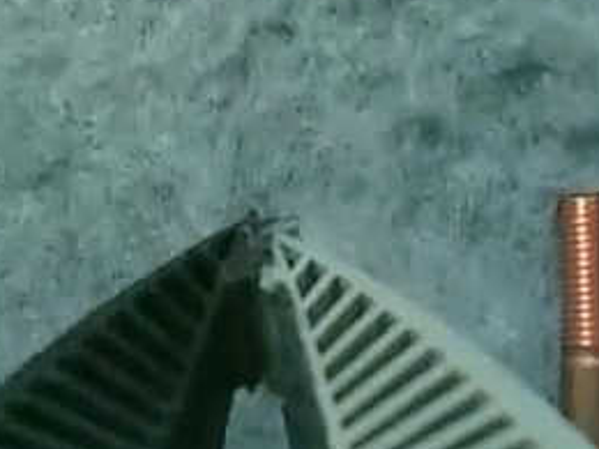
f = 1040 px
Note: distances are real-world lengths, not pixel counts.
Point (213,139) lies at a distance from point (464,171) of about 47 millimetres.
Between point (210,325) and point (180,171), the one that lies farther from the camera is point (180,171).
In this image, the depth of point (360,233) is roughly 192 millimetres.
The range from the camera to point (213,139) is 194 millimetres.
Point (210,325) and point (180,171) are 88 millimetres apart.
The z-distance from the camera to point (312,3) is 194 millimetres.
